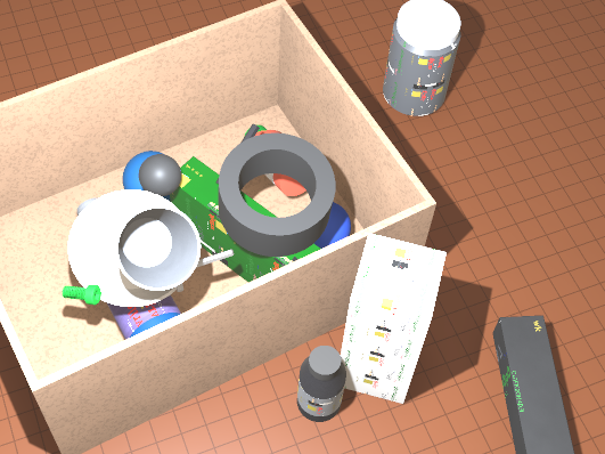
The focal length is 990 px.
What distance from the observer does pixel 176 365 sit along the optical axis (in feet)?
3.018

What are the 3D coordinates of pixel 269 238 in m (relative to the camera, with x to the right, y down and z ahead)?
(-0.031, 0.011, 0.948)

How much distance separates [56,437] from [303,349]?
0.266m

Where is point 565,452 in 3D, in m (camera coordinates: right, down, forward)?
(0.252, 0.216, 0.947)

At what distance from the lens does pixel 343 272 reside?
0.949m

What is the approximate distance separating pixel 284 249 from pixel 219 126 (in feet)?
0.871

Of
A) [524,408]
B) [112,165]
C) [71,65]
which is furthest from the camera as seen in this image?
[71,65]

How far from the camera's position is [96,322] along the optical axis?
103.9 centimetres

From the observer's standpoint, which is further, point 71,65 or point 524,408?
point 71,65

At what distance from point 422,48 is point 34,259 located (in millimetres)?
484

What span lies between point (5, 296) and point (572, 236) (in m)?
0.628

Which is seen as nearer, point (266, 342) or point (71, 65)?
point (266, 342)

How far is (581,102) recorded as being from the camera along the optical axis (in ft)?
4.046

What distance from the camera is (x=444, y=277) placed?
1.089 meters

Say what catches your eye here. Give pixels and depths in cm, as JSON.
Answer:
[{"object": "box", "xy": [390, 315], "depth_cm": 86.2}, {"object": "ball", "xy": [160, 175], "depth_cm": 98.2}, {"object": "bolt", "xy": [83, 293], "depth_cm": 93.3}]

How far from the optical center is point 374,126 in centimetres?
98.2

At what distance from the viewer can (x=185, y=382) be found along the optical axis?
37.83 inches

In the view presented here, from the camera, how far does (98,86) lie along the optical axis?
1019mm
